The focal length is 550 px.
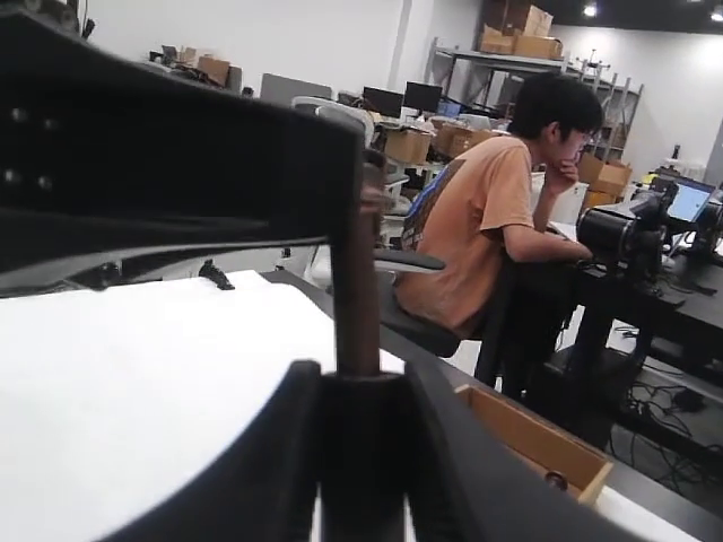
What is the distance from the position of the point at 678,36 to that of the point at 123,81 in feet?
21.45

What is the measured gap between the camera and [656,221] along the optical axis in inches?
49.16

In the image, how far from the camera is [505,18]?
5.89 metres

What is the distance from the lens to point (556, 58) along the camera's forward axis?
564.3 cm

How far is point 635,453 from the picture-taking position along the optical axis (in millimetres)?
2036

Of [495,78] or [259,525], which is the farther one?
[495,78]

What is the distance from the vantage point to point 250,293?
0.84 meters

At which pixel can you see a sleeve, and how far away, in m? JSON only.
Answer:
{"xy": [362, 435], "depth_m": 0.102}

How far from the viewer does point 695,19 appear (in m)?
5.36

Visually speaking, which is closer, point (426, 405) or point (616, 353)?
point (426, 405)

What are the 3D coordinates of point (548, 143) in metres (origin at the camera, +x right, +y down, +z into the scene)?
(0.548, -0.300, 1.624)

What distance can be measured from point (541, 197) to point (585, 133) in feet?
0.74

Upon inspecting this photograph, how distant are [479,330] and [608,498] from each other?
1.15 m

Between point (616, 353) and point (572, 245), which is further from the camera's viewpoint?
point (616, 353)

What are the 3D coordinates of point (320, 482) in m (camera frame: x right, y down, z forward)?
(-0.008, 0.044, 0.104)

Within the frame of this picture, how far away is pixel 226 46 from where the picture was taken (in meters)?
4.34

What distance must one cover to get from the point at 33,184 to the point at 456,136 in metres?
3.93

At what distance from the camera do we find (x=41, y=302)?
686 millimetres
